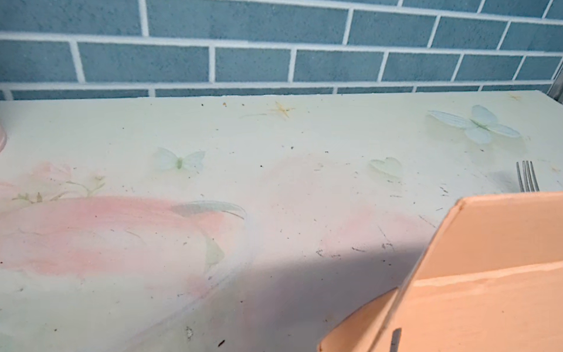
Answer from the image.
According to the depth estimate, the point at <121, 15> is 16.6 inches from the camera.
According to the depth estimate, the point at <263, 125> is 17.2 inches from the camera.
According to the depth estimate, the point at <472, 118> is 20.9 inches from the camera.
